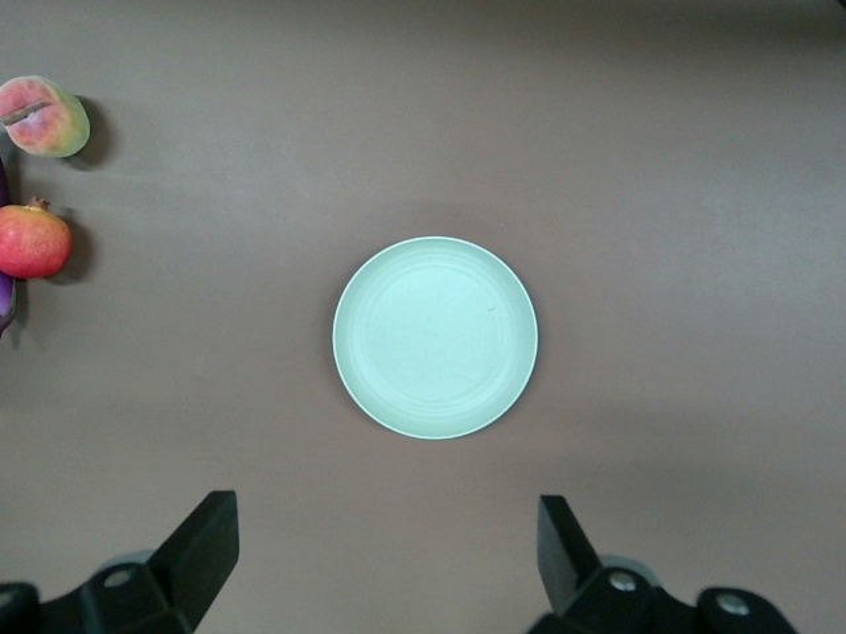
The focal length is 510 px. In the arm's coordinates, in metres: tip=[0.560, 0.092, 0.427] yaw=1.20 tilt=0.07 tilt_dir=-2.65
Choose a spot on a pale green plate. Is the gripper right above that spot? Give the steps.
Pale green plate: at (435, 337)
Spot straight below the gripper: (432, 344)
Error right in the picture ≈ 0.003 m
Error up in the picture ≈ 0.008 m
Picture right, in the arm's axes = (cos(yaw), sin(yaw)) = (cos(1.20), sin(1.20)) = (0.362, 0.932)
Picture up, in the arm's axes = (-sin(yaw), cos(yaw)) = (-0.932, 0.362)
Move = error right × picture right + error up × picture up = 0.003 × (0.362, 0.932) + 0.008 × (-0.932, 0.362) = (-0.006, 0.006) m
Target = tip + move = (0.560, 0.092) + (-0.006, 0.006) = (0.554, 0.098) m
Distance to move = √((-0.006)² + 0.006²) = 0.008 m
Lined up (within 0.02 m)? 0.008 < 0.02, so yes
